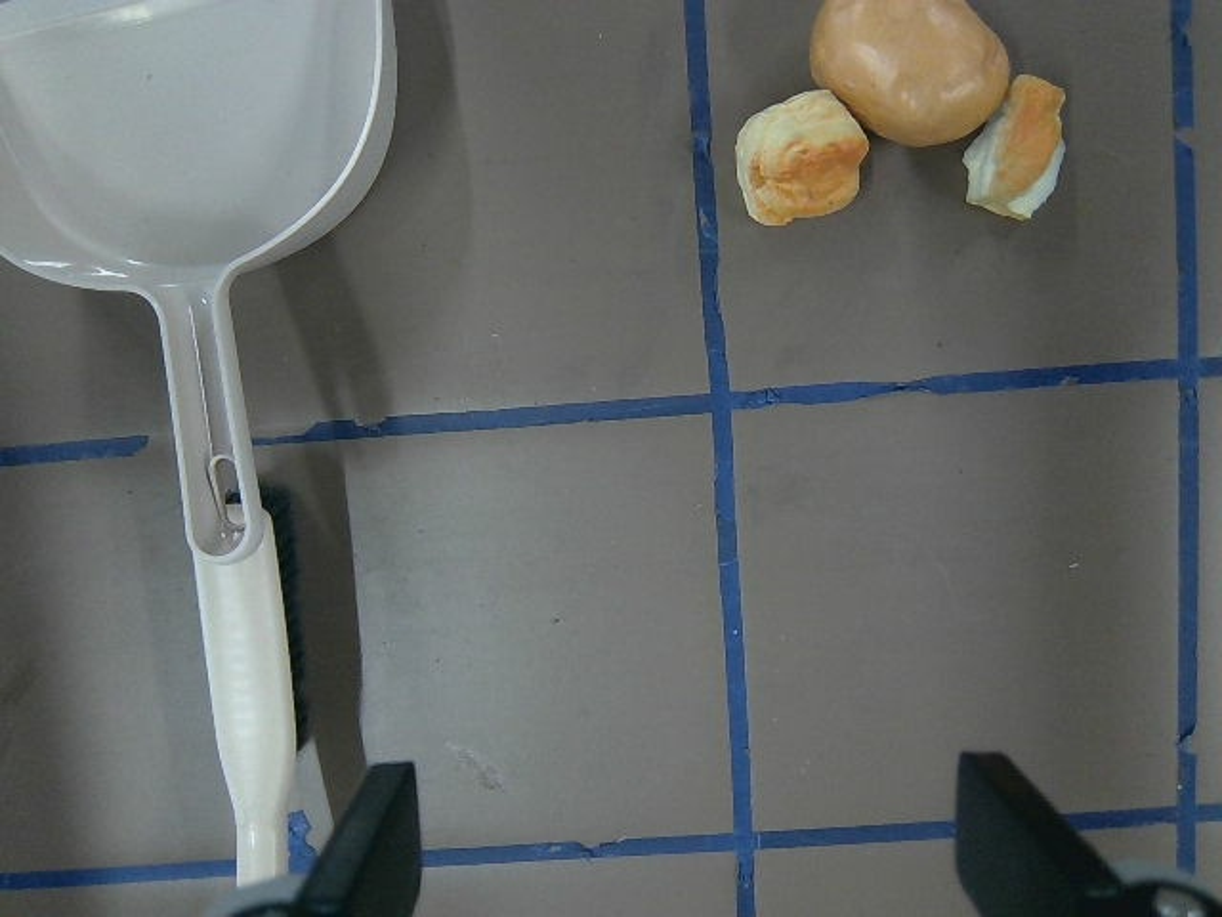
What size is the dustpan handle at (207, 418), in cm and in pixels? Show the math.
Real size ≈ 12.6 cm
Opposite edges: (188, 285), (228, 563)
Size in pixels = sqrt((228 - 188)^2 + (563 - 285)^2) = 281 px
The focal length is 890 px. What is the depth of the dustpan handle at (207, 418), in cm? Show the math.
Depth = focal length * real size / size in pixels = 890 * 12.6 / 281 = 39.9 cm
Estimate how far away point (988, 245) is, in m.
0.445
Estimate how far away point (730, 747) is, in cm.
47.6
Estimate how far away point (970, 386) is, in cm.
45.3
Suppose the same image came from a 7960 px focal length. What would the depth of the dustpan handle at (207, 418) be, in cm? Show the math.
Depth = focal length * real size / size in pixels = 7960 * 12.6 / 281 = 356.9 cm
